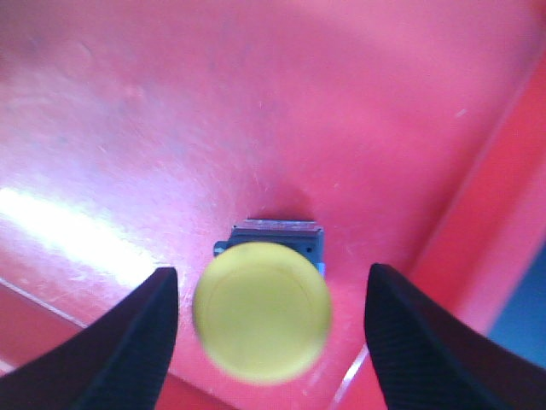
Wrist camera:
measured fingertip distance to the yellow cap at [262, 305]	0.008 metres.
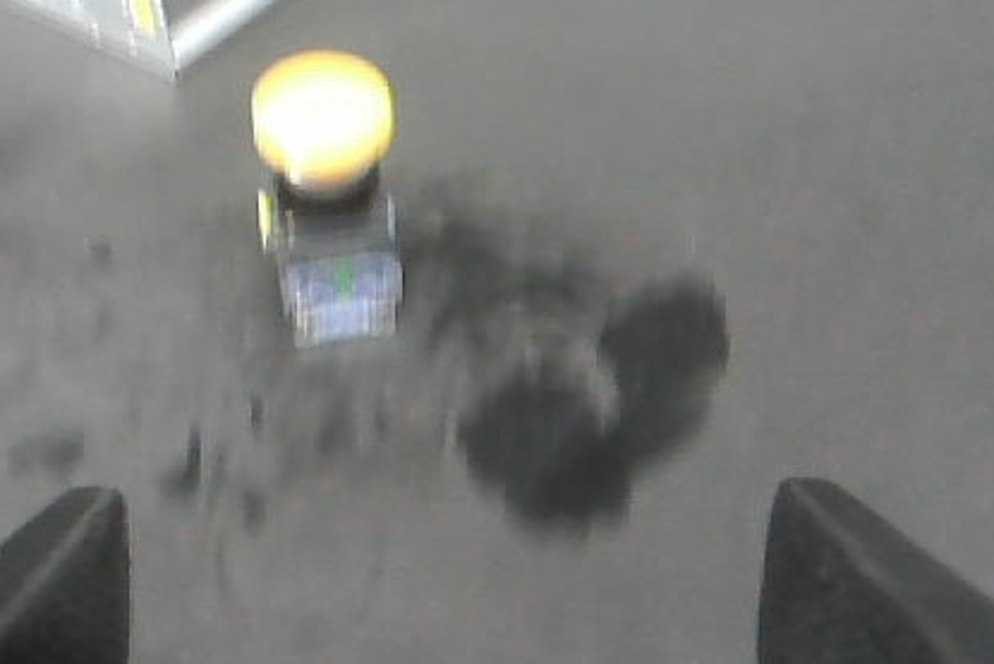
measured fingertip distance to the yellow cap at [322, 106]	0.214 metres.
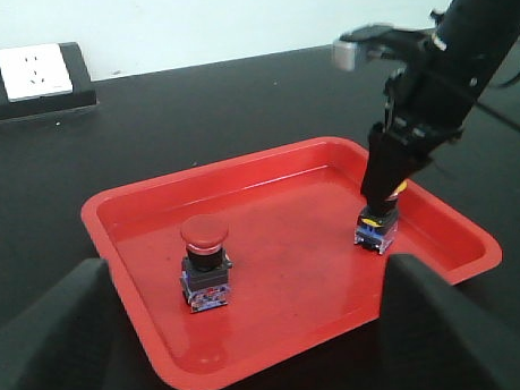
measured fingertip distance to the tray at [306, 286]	0.387 metres.
